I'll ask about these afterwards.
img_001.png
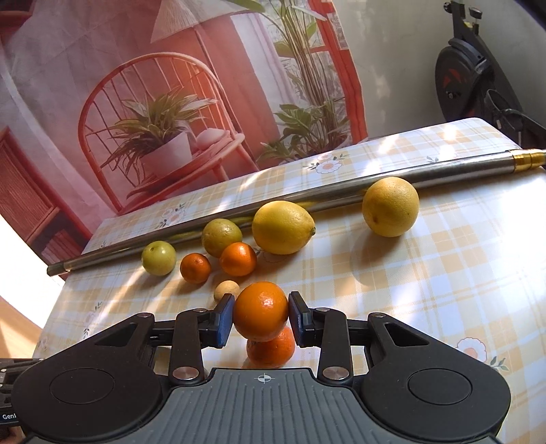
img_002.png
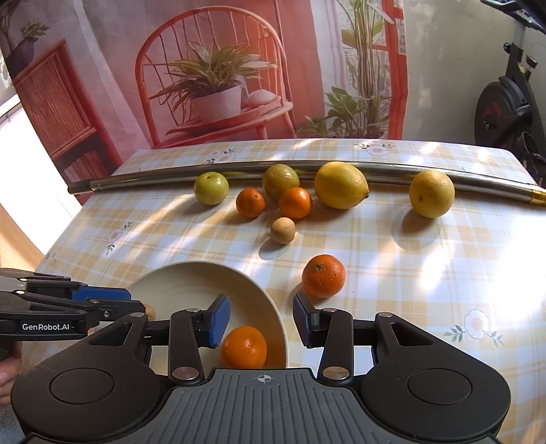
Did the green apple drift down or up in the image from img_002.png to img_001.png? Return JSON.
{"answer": "down"}

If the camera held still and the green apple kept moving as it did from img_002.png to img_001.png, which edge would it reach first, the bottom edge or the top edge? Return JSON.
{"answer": "the bottom edge"}

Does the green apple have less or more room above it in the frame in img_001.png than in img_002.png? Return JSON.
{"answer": "more"}

